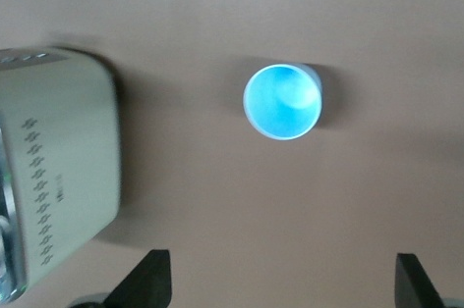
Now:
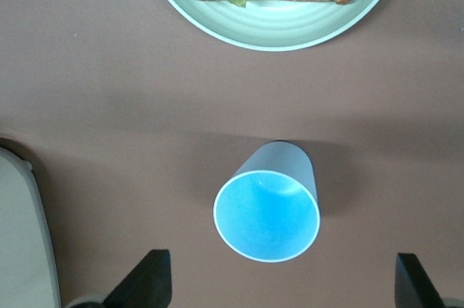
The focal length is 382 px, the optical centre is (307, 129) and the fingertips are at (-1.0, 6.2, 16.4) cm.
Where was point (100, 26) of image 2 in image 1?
out of view
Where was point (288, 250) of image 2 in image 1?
[297, 131]
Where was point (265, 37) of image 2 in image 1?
out of view
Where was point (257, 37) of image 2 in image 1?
out of view
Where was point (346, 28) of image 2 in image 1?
out of view
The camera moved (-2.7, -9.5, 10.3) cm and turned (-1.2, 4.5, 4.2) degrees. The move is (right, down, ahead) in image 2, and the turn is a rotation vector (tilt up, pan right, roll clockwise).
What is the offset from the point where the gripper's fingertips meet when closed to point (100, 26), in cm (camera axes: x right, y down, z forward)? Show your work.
Match in image 1: out of view, so can't triangulate
Depth ≈ 31.6 cm
Right of the camera ≈ -17.3 cm
Down from the camera ≈ -8.6 cm
Offset = (right, down, depth) - fingertips = (-17.3, -8.6, 31.6) - (-1.0, 6.2, 16.4) = (-16.3, -14.8, 15.2) cm
Between the fingers? no
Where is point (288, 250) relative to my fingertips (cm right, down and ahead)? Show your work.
Match in image 1: (297, 131)
Lens distortion: small
Corrected for the turn = (297, 131) rotated by (1.2, -4.5, -4.2) degrees = (267, 125)
Shift in y = 125 - 250 = -125 px
Pixels from centre = 125 - 129 = -4 px
Depth = (focal length · move down - pixels from centre · move ahead) / shift = (382 · (-9.5) - (-4) · 10.3) / (-125) = (-3629 - (-41.2)) / (-125) = -3587.8 / (-125) = 28.7 cm
Right of the camera = (x - centre x) · depth / focal length = (288 - 307) · 28.7 / 382 = -1.4 cm
Down from the camera = (y - centre y) · depth / focal length = (250 - 129) · 28.7 / 382 = 9.1 cm
Offset = (right, down, depth) - fingertips = (-1.4, 9.1, 28.7) - (-1.0, 6.2, 16.4) = (-0.4, 2.9, 12.3) cm
Between the fingers? no
